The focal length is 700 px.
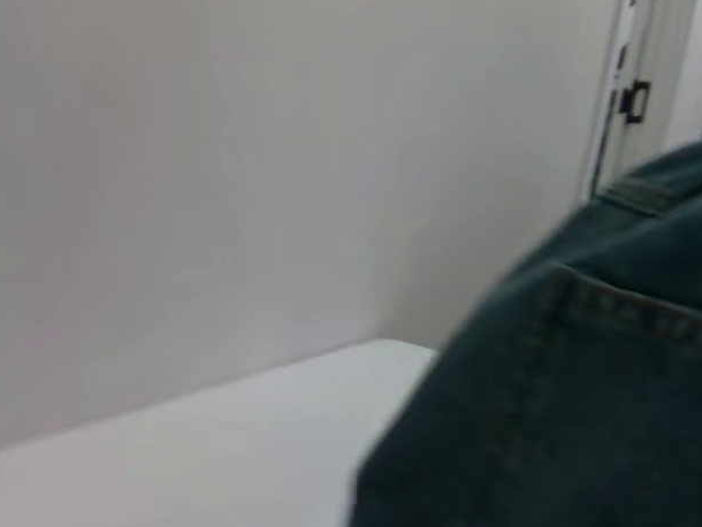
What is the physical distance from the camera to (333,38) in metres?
0.561

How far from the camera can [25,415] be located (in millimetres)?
410

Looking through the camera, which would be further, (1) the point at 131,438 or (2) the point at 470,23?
(2) the point at 470,23

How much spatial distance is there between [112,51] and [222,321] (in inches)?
8.35

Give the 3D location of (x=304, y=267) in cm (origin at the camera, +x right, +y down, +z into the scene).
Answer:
(-4.0, 0.3, 59.5)

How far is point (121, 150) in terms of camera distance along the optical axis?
1.386 feet

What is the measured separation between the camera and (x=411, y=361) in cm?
68.4

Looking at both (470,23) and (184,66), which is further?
(470,23)

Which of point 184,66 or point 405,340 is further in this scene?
point 405,340

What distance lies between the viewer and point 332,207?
607 mm

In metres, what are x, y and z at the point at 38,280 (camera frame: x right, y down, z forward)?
(-0.175, 0.009, 0.396)

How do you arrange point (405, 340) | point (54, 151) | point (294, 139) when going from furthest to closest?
1. point (405, 340)
2. point (294, 139)
3. point (54, 151)

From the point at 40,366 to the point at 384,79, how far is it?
0.377 meters

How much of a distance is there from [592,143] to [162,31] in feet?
2.640

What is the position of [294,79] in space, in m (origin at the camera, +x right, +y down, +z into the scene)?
(-0.043, -0.140, 0.535)

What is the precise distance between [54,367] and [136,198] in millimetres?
113

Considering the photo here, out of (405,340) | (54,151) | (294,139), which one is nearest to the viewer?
(54,151)

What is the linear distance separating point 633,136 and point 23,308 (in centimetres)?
104.2

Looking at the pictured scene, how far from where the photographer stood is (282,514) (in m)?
0.374

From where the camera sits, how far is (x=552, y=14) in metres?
0.873

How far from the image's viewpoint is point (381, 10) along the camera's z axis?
60.4 centimetres

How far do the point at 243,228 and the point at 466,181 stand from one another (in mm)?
350

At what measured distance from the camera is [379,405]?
56.0 cm
